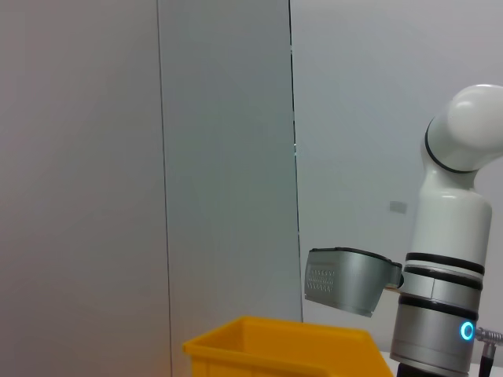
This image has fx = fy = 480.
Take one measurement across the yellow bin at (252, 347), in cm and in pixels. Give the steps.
Real span ≈ 23.2 cm
Opposite edges: (184, 346), (376, 346)
Span in the image = 376 − 184 = 192 px
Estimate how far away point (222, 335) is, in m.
0.63
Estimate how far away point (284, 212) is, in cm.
93.2
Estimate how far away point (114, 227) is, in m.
0.55
